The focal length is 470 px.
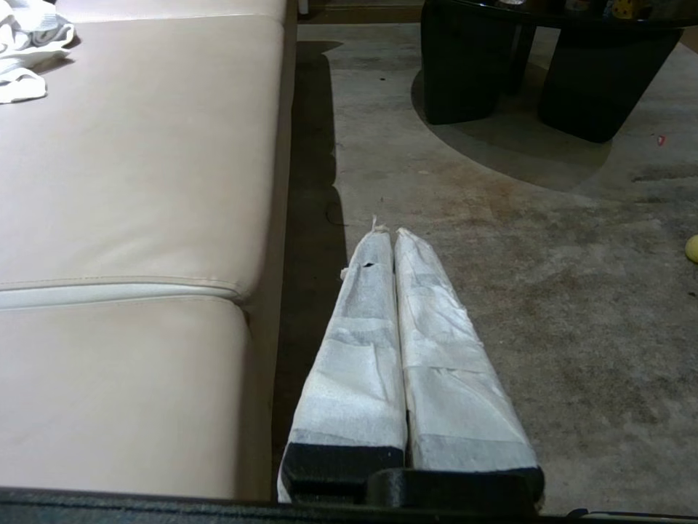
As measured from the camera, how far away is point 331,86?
1.66 m

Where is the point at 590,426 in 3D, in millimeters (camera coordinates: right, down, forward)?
(405, 277, 781)

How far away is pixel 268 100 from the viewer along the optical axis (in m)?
0.69

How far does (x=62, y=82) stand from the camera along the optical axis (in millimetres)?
693

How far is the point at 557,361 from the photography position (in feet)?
2.86

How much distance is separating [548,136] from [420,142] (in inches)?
15.69

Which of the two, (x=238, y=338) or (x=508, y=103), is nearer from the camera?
(x=238, y=338)

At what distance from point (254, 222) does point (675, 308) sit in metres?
0.91

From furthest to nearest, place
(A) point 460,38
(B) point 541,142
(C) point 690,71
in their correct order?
(C) point 690,71 > (B) point 541,142 > (A) point 460,38

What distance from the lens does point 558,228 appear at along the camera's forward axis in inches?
44.64

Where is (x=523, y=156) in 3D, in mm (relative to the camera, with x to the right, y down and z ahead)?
(501, -304, 1360)

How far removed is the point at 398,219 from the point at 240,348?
2.553 feet

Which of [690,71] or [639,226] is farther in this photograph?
[690,71]

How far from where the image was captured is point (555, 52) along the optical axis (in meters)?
1.34

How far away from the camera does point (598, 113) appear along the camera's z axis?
1.36 metres

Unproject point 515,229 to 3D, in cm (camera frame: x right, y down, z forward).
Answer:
(39.7, -7.7, 112.8)

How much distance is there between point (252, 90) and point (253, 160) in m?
0.18

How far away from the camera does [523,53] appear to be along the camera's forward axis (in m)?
1.56

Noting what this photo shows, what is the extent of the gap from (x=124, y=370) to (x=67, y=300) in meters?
0.11

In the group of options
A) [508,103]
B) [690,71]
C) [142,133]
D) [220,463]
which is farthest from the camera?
[690,71]

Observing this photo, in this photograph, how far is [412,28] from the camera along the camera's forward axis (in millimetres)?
2072

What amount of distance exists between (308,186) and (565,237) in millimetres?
648

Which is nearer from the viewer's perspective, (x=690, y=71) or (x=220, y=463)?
(x=220, y=463)
